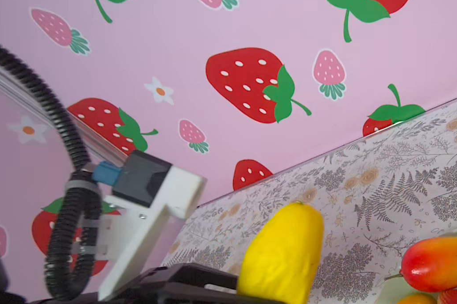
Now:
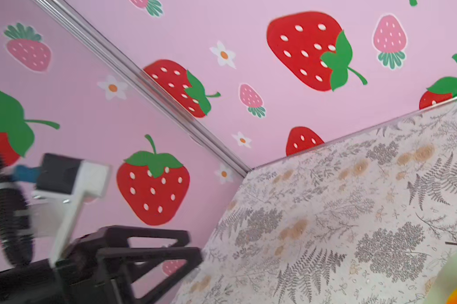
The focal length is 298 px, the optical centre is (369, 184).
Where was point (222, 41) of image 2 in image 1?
[157, 77]
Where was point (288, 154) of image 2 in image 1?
[235, 189]
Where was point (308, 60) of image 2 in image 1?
[251, 94]
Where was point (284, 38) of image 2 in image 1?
[224, 73]
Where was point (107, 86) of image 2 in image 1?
[22, 129]
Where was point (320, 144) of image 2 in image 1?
[268, 175]
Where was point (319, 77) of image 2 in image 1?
[262, 110]
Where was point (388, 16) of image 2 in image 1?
[326, 51]
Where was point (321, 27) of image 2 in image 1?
[262, 62]
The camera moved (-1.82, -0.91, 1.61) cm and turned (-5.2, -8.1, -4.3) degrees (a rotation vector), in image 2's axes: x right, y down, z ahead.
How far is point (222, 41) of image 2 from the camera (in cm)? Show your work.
Match in image 1: (157, 77)
Lens distortion: small, but non-square pixels can throw off triangulation
Depth by eye ≈ 66.6 cm
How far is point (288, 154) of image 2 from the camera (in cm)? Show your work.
Match in image 1: (235, 189)
Lens distortion: small
Corrected for the turn = (235, 189) rotated by (5.2, 8.1, 4.3) degrees = (283, 154)
Disparity in x = 283 - 288 = -5 px, too small to triangulate
Depth by eye ≈ 90.3 cm
